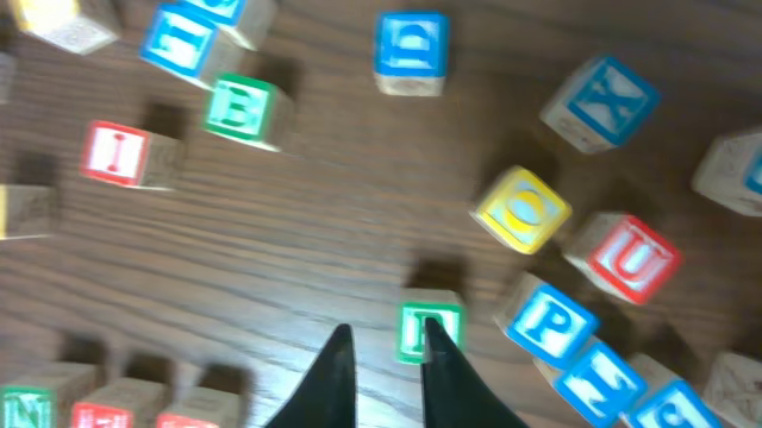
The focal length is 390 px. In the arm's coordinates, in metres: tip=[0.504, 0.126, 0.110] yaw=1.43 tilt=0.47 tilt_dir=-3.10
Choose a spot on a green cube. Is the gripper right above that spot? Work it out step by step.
Green cube: pixel (426, 303)
Spot straight below the gripper: (398, 282)
Error right in the picture ~ 0.015 m
Error up in the picture ~ -0.006 m
Picture right, in the arm's axes = (cos(yaw), sin(yaw)) = (cos(1.43), sin(1.43)) = (0.140, 0.990)
Picture up, in the arm's axes = (-sin(yaw), cos(yaw)) = (-0.990, 0.140)
Move = error right * picture right + error up * picture up = 0.015 * (0.140, 0.990) + (-0.006) * (-0.990, 0.140) = (0.008, 0.014) m
New position = tip + move = (0.504, 0.126) + (0.008, 0.014) = (0.512, 0.140) m
Length of the move = sqrt(0.008**2 + 0.014**2) = 0.016 m
Lined up (within 0.02 m)? 0.016 < 0.02, so yes
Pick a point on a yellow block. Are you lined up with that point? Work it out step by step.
Yellow block: pixel (522, 212)
Spot straight below the gripper: (398, 282)
Error right in the picture ~ 0.058 m
Error up in the picture ~ 0.038 m
Picture right, in the arm's axes = (cos(yaw), sin(yaw)) = (cos(1.43), sin(1.43)) = (0.140, 0.990)
Picture up, in the arm's axes = (-sin(yaw), cos(yaw)) = (-0.990, 0.140)
Move = error right * picture right + error up * picture up = 0.058 * (0.140, 0.990) + 0.038 * (-0.990, 0.140) = (-0.029, 0.063) m
New position = tip + move = (0.504, 0.126) + (-0.029, 0.063) = (0.475, 0.189) m
Length of the move = sqrt((-0.029)**2 + 0.063**2) = 0.069 m
Lined up (within 0.02 m)? 0.069 >= 0.02, so no
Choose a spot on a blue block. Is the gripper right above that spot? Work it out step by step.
Blue block: pixel (554, 325)
Spot straight below the gripper: (398, 282)
Error right in the picture ~ 0.073 m
Error up in the picture ~ -0.014 m
Picture right, in the arm's axes = (cos(yaw), sin(yaw)) = (cos(1.43), sin(1.43)) = (0.140, 0.990)
Picture up, in the arm's axes = (-sin(yaw), cos(yaw)) = (-0.990, 0.140)
Move = error right * picture right + error up * picture up = 0.073 * (0.140, 0.990) + (-0.014) * (-0.990, 0.140) = (0.024, 0.070) m
New position = tip + move = (0.504, 0.126) + (0.024, 0.070) = (0.528, 0.196) m
Length of the move = sqrt(0.024**2 + 0.070**2) = 0.074 m
Lined up (within 0.02 m)? 0.074 >= 0.02, so no
